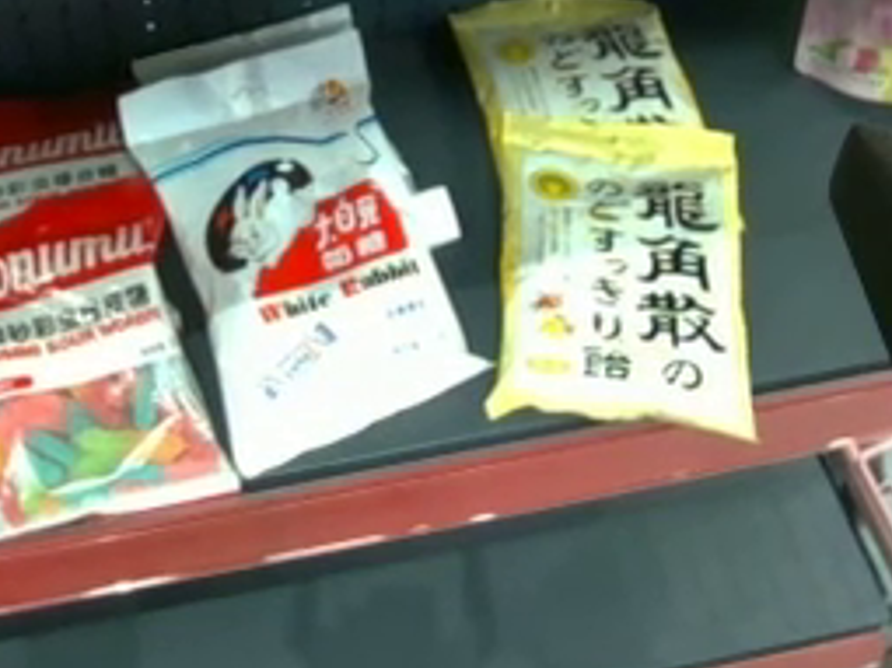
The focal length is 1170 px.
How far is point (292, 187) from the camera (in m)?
0.613
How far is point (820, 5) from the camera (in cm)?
69.8
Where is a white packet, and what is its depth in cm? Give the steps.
Location: (253, 134)
Edges: (227, 68), (364, 424)
Size in pixels = √((364 − 227)² + (424 − 68)²) = 381 px
Real size ≈ 20.5 cm
Distance = focal length × real size / size in pixels = 1170 × 20.5 / 381 = 63.0 cm
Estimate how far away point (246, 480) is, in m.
0.570
